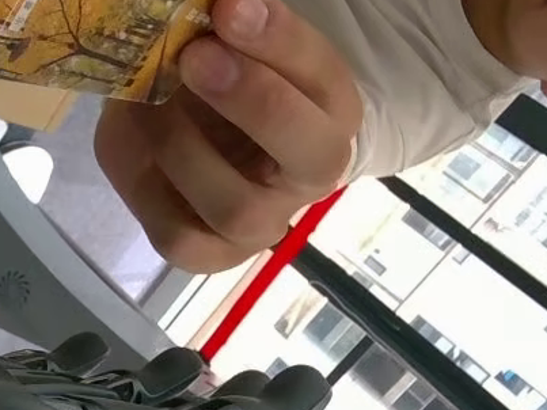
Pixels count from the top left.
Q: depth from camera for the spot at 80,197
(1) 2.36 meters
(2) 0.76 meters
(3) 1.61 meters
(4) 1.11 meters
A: 1
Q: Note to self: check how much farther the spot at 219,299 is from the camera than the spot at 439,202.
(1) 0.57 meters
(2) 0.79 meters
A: 1
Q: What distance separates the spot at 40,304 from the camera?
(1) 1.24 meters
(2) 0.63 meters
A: 1
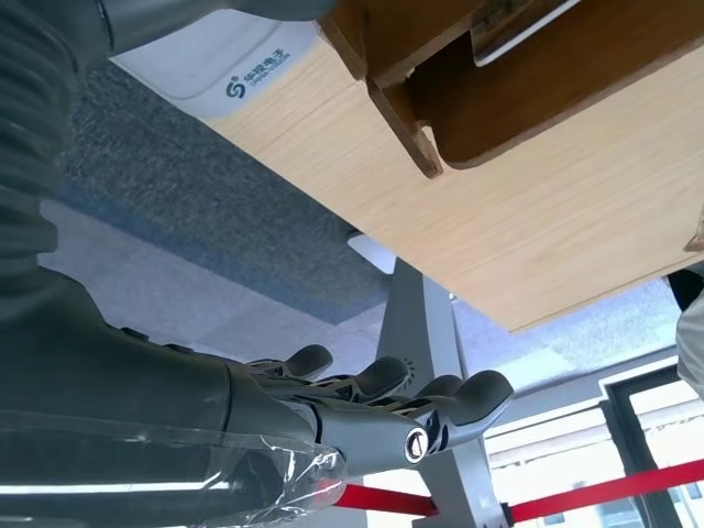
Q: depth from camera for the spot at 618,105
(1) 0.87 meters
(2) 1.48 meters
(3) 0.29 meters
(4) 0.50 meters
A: 3
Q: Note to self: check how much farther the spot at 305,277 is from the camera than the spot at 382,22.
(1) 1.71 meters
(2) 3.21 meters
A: 1
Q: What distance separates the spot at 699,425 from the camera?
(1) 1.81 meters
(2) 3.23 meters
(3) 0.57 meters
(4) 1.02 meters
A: 2
